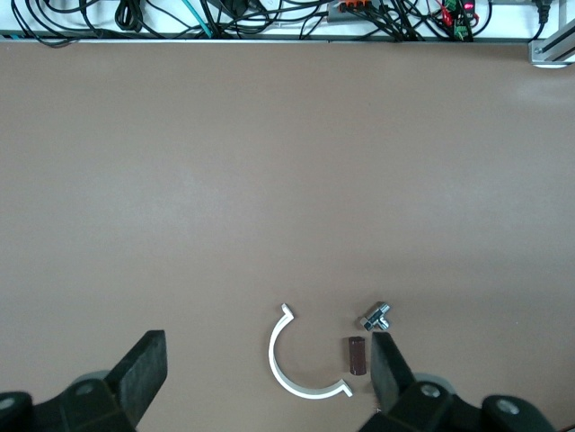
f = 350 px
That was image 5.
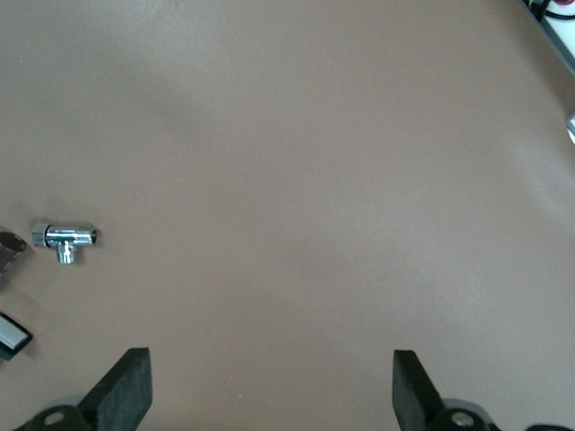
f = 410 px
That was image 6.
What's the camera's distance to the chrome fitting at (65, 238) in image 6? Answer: 0.428 m
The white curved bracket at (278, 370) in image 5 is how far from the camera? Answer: 0.626 m
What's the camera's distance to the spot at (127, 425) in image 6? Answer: 0.132 m
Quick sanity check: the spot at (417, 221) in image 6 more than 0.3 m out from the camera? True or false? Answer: true
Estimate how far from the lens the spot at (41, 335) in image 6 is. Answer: 0.465 m
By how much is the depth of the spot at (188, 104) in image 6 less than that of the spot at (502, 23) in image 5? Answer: 0.235 m
